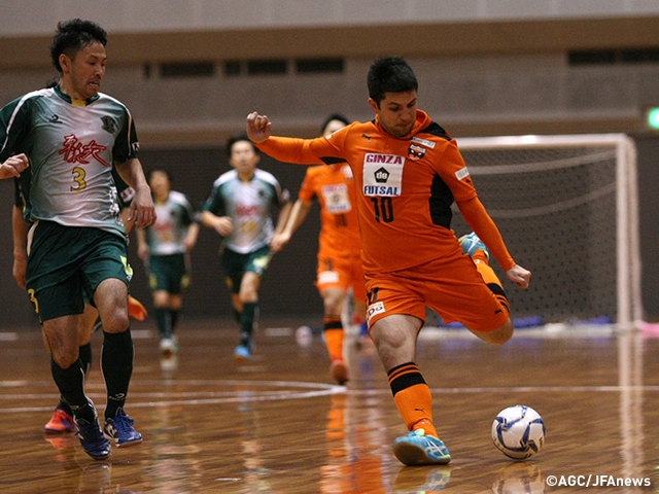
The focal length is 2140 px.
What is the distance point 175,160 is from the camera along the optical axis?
1419 inches

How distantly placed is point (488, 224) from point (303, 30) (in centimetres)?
2591

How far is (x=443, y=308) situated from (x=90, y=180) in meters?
1.63

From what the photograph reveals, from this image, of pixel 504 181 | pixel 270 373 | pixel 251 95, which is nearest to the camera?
pixel 270 373

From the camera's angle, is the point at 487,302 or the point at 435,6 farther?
the point at 435,6

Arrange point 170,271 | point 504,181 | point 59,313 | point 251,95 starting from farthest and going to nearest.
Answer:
point 251,95 > point 504,181 > point 170,271 > point 59,313

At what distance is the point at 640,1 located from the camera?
3306cm

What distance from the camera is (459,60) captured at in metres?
37.2

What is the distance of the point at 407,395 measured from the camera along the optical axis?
28.5ft

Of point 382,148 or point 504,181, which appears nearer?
point 382,148

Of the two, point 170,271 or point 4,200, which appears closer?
point 170,271

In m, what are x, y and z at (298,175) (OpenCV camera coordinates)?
(-0.53, -1.20, 35.91)

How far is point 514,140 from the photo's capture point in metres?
27.7

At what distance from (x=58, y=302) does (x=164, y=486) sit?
150 cm

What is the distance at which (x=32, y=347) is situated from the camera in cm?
2634

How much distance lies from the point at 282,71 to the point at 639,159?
6907 millimetres

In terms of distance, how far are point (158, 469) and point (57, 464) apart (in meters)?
0.69

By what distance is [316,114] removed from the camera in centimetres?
3750

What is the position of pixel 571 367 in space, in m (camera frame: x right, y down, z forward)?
(1.99, 0.99, 17.50)

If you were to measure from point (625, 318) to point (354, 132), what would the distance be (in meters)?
17.8

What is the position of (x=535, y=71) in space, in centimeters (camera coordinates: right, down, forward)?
(354, -301, 3669)

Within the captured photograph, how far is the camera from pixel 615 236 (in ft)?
100

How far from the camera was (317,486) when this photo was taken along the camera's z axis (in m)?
7.58
